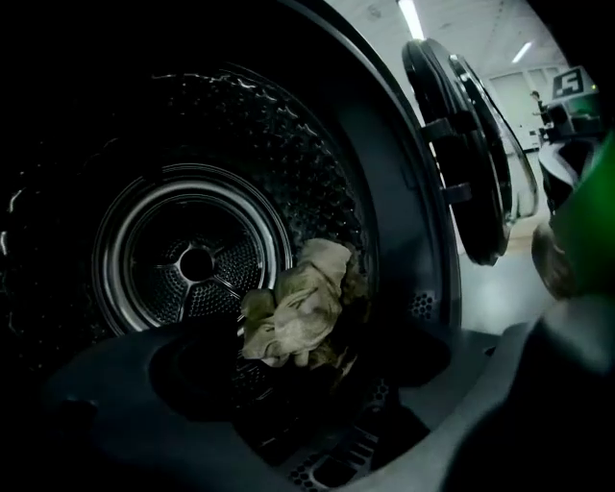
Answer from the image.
Q: Camera distance of the spot at pixel (343, 261)? [cm]
A: around 27.1 cm
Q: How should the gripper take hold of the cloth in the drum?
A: Pinch a raised fold and lift gently.
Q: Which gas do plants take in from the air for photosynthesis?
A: Plants take in carbon dioxide for photosynthesis.
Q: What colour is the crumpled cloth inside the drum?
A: The crumpled cloth is beige.
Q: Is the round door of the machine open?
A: Yes, it is open.
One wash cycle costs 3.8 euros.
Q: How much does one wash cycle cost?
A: One wash cycle costs 3.8 euros.
